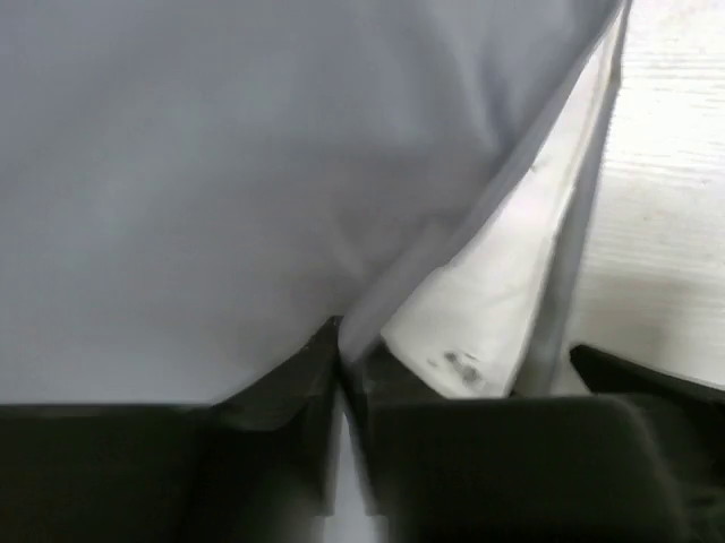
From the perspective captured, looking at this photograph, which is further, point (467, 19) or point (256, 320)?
point (256, 320)

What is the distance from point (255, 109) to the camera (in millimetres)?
234

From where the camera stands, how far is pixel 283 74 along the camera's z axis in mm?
227

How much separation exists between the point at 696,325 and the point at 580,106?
125mm

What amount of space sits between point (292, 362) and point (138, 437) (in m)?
0.071

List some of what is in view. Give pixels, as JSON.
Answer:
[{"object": "white pillow", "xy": [487, 294]}]

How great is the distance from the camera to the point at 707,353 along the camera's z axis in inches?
8.85

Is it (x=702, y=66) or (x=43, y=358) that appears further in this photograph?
(x=43, y=358)

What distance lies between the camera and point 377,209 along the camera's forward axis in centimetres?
24.0

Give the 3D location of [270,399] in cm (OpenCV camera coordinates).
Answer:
(-1.7, 2.2, 8.0)

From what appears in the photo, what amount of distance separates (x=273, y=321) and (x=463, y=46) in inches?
7.11

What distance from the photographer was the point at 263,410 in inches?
2.91

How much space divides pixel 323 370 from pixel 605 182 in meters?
0.187

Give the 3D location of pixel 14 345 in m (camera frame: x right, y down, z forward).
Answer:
(-0.237, 0.046, 0.296)

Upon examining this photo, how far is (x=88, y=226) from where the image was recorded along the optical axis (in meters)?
0.270

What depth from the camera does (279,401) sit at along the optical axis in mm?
79

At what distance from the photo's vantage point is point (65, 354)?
29.1 centimetres
